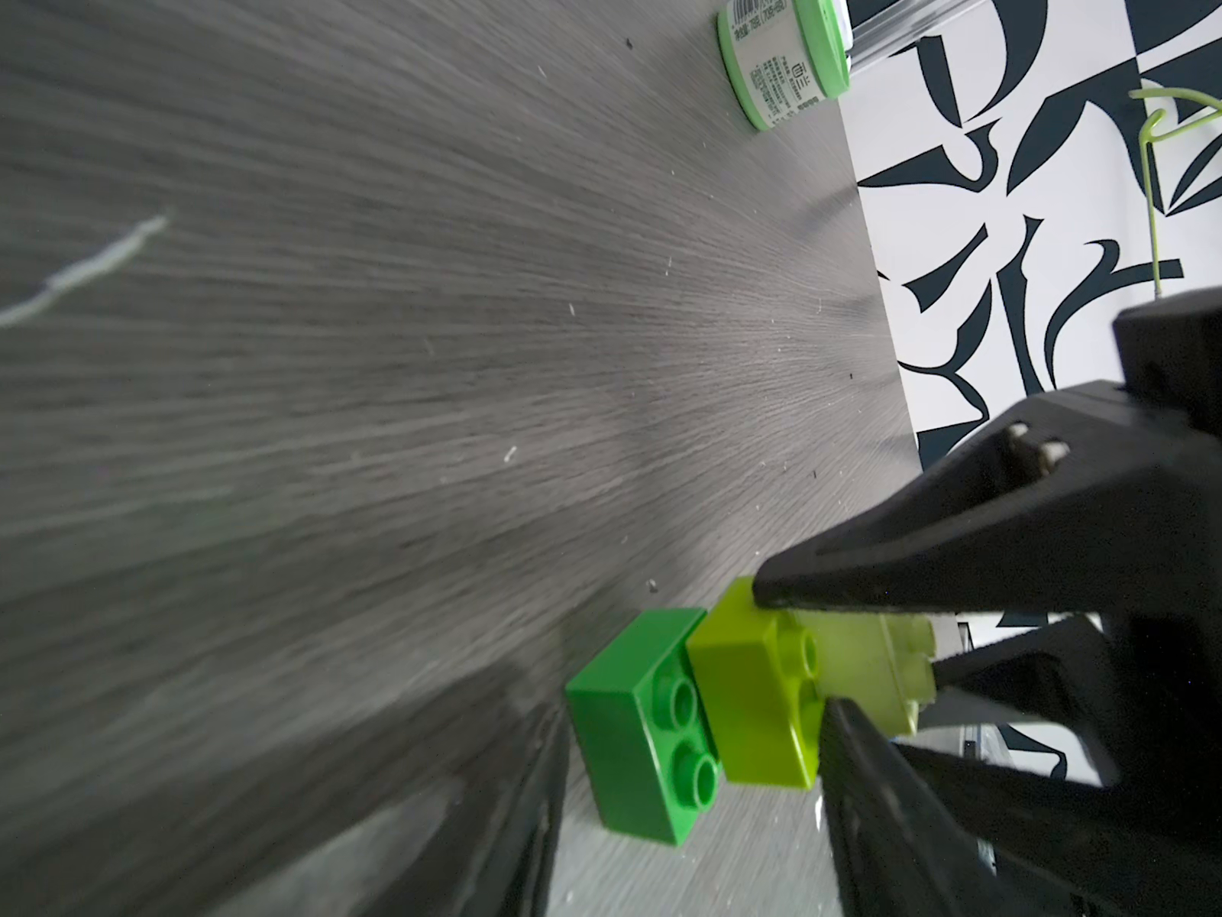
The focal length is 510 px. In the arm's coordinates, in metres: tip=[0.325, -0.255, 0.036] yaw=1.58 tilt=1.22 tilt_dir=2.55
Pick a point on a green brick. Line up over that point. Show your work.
Green brick: at (636, 738)
Going straight down, the gripper lands at: (671, 729)
Offset right in the picture ≈ -0.006 m
Offset up in the picture ≈ -0.002 m
Picture right, in the arm's axes = (cos(yaw), sin(yaw)) = (cos(1.58), sin(1.58)) = (-0.009, 1.000)
Picture up, in the arm's axes = (-sin(yaw), cos(yaw)) = (-1.000, -0.009)
Move = offset right × picture right + offset up × picture up = -0.006 × (-0.009, 1.000) + (-0.002) × (-1.000, -0.009) = (0.002, -0.006) m
New position = tip + move = (0.325, -0.255) + (0.002, -0.006) = (0.327, -0.261) m
Length of the move = √(0.002² + (-0.006)²) = 0.006 m
Lined up already (within 0.02 m)? 0.006 < 0.02, so yes
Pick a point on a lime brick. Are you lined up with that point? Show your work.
Lime brick: at (755, 707)
Going straight down, the gripper lands at: (671, 729)
Offset right in the picture ≈ 0.011 m
Offset up in the picture ≈ 0.003 m
Picture right, in the arm's axes = (cos(yaw), sin(yaw)) = (cos(1.58), sin(1.58)) = (-0.009, 1.000)
Picture up, in the arm's axes = (-sin(yaw), cos(yaw)) = (-1.000, -0.009)
Move = offset right × picture right + offset up × picture up = 0.011 × (-0.009, 1.000) + 0.003 × (-1.000, -0.009) = (-0.003, 0.011) m
New position = tip + move = (0.325, -0.255) + (-0.003, 0.011) = (0.322, -0.244) m
Length of the move = √((-0.003)² + 0.011²) = 0.011 m
Lined up (within 0.02 m)? 0.011 < 0.02, so yes
